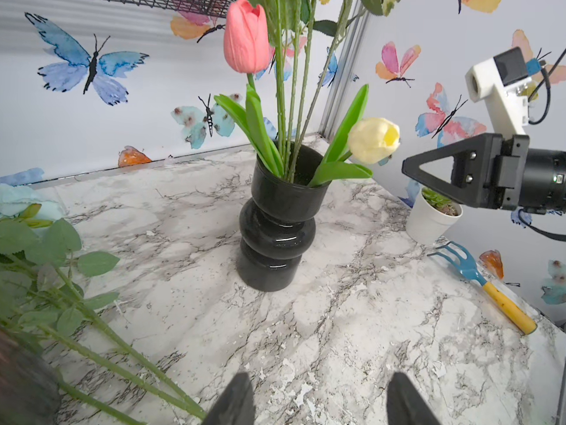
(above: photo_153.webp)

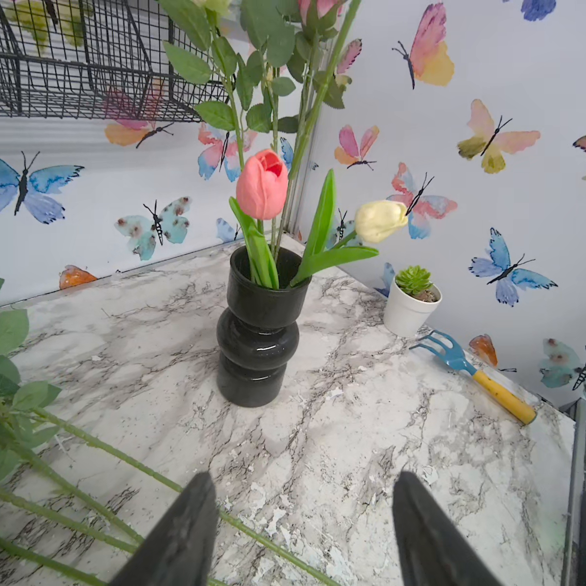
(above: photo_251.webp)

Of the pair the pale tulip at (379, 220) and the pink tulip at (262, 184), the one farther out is the pale tulip.
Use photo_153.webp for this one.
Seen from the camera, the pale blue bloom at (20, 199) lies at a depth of 14 inches.
